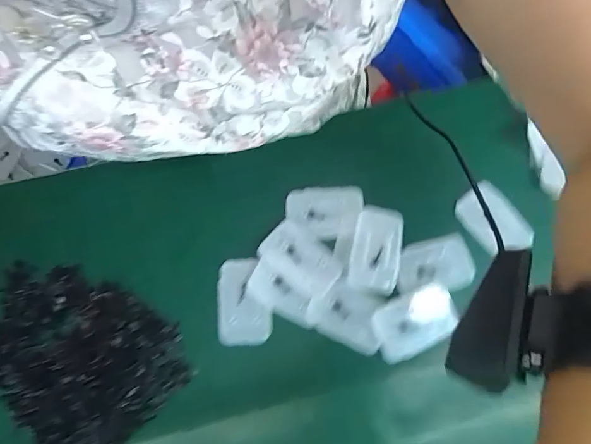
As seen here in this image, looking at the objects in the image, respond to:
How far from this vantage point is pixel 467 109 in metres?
0.410

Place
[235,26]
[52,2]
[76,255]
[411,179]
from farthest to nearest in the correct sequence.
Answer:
[411,179]
[76,255]
[235,26]
[52,2]

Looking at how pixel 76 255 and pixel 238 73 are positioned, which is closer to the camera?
pixel 238 73

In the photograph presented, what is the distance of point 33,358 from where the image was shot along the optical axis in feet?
1.026

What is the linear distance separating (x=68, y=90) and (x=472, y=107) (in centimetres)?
37.5

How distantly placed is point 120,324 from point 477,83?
0.421 metres

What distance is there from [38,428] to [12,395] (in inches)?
1.44

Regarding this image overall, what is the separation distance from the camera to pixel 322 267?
0.328 metres

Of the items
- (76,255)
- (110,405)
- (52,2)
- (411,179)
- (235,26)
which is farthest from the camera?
(411,179)

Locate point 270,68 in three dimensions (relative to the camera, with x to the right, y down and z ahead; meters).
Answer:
(-0.013, -0.080, 0.197)

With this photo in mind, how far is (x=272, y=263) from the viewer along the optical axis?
1.086 feet

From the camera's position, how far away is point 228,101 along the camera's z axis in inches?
8.16

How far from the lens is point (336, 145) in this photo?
0.461 m

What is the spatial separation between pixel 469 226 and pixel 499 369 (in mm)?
205

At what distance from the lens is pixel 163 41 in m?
0.200

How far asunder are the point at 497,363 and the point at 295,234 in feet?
0.655

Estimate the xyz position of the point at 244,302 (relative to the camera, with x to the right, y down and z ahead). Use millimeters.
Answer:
(-44, 70, 328)

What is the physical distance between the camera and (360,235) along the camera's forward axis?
335 mm

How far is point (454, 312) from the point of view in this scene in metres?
0.330

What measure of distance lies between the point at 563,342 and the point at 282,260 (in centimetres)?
21.1

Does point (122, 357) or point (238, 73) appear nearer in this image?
point (238, 73)

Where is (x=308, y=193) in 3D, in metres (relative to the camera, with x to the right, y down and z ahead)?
(0.012, -0.026, 0.354)
